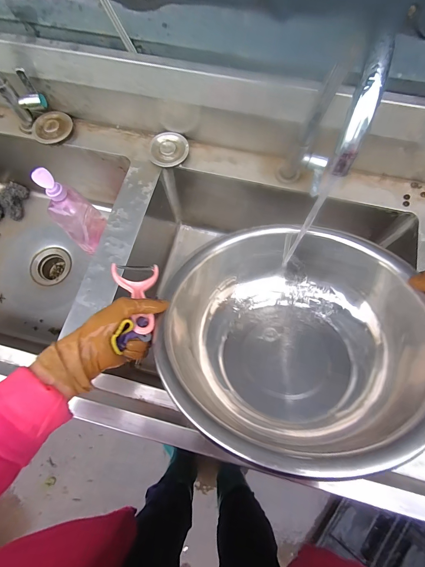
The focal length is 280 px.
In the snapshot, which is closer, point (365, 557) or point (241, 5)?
point (241, 5)

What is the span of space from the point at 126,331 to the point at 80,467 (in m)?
1.011

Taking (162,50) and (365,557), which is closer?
(162,50)

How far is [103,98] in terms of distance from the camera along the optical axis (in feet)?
1.856

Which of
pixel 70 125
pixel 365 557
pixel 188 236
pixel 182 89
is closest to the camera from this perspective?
pixel 182 89

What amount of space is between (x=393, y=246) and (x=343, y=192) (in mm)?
162

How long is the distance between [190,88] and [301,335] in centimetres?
49.2

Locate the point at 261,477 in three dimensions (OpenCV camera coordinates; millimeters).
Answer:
(191, 755, 1092)

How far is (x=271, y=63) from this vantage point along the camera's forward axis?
0.443m

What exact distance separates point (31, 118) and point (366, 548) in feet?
5.367

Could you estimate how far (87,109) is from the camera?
1.931 feet

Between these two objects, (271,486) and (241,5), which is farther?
(271,486)

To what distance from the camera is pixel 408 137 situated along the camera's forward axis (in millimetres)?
471

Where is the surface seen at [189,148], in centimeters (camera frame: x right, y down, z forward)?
(-4.6, -27.9, 58.1)

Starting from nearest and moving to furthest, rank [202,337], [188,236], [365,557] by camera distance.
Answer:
[202,337]
[188,236]
[365,557]

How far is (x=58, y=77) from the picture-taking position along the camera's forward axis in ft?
1.739

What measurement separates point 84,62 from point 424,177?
2.167ft

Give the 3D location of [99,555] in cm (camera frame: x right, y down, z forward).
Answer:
(-12.1, 29.2, 30.1)

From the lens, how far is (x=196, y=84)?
1.688 feet

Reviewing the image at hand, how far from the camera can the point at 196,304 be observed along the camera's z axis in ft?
1.388

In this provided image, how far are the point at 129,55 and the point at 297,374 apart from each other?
1.972ft

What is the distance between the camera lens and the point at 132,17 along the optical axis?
1.480ft

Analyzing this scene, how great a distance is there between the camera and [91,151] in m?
0.602
